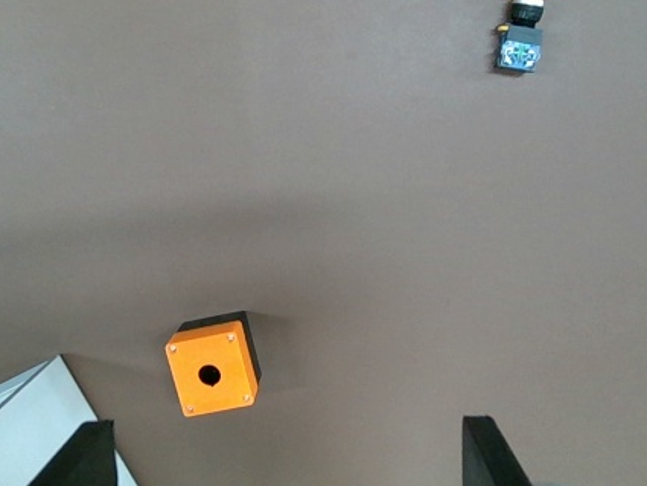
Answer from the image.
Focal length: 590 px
point-to-point distance the cabinet located at (212,369)–the point at (35,310): 8 inches
the cabinet located at (212,369) depth value: 23 inches
distance from camera to the point at (439,335): 25 inches
